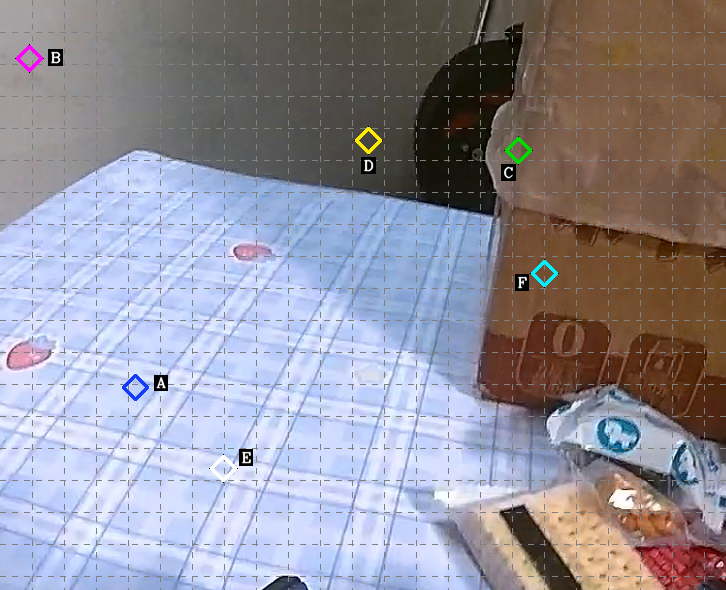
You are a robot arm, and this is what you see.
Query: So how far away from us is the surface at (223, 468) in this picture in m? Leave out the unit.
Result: 0.271
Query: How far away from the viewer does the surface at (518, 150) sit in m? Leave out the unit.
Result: 0.270
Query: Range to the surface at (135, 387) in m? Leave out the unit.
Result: 0.313
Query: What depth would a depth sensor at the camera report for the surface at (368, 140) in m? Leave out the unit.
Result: 1.528
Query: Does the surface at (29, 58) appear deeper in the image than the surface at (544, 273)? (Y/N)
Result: Y
